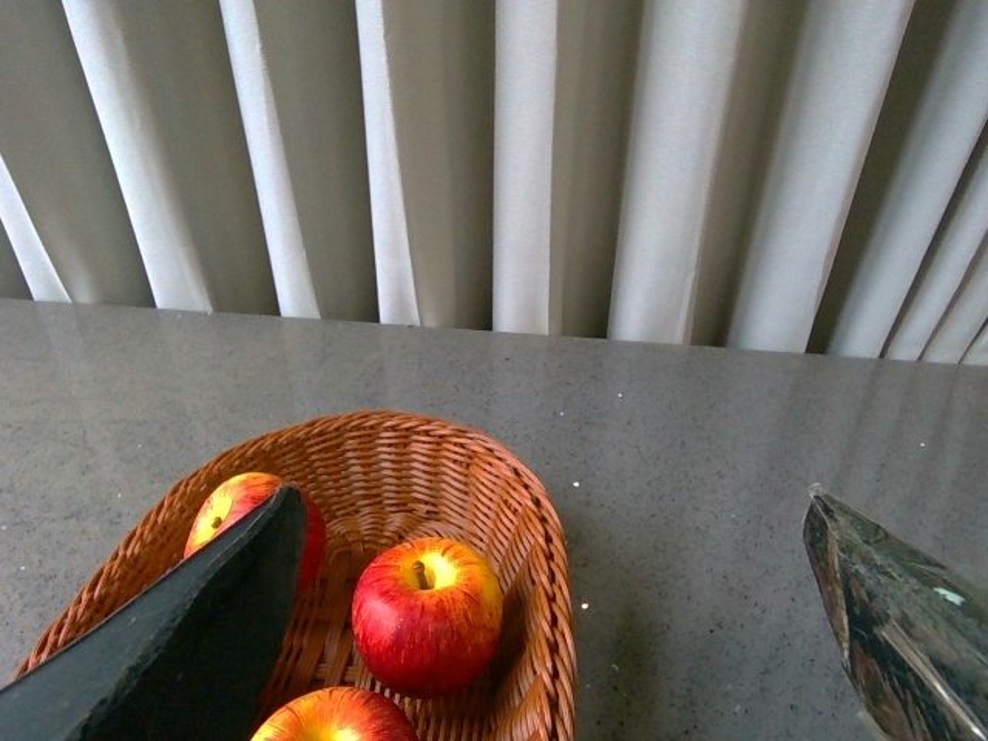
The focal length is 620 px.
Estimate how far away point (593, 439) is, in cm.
53.1
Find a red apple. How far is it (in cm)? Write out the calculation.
Location: (426, 598)
Opposite edges: (427, 537), (427, 697)
Span in pixels = 697 − 537 = 160 px
Real span ≈ 7.3 cm
Distance from the camera = focal length × real span / span in pixels = 620 × 7.3 / 160 = 28.3 cm
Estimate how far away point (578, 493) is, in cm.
47.1
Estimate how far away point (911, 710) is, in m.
0.075
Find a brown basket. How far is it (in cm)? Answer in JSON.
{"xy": [392, 477], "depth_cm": 43.2}
